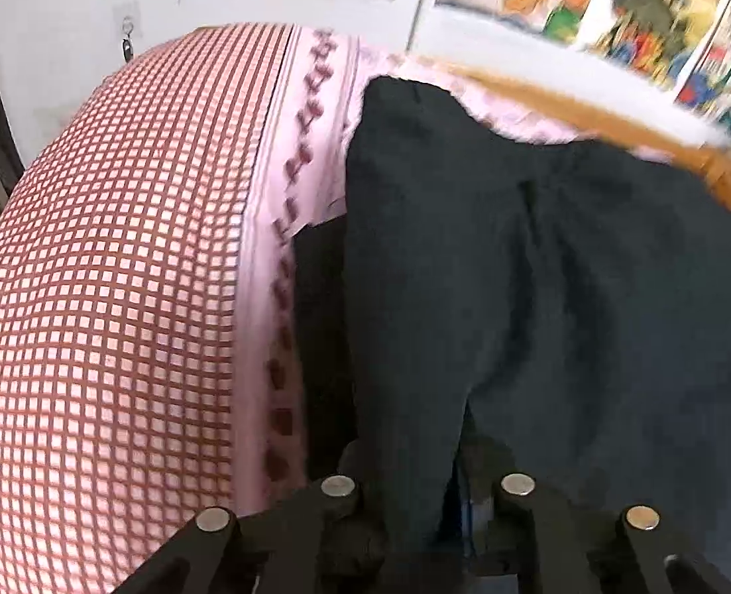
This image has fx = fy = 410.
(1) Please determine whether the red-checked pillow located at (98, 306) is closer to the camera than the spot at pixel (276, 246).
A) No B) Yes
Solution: B)
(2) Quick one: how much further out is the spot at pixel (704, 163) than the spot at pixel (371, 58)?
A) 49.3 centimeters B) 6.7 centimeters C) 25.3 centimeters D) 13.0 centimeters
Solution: C)
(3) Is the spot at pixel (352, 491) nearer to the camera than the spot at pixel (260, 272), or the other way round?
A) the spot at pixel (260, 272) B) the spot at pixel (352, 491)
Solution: B)
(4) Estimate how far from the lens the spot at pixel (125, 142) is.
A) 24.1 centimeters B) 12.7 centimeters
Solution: A)
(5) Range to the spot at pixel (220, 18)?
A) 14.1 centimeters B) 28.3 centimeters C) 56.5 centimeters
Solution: C)
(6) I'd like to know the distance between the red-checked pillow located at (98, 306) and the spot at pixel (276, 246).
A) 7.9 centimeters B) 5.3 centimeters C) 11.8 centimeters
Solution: C)
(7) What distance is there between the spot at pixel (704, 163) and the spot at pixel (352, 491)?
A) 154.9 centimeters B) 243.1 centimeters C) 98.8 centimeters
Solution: C)
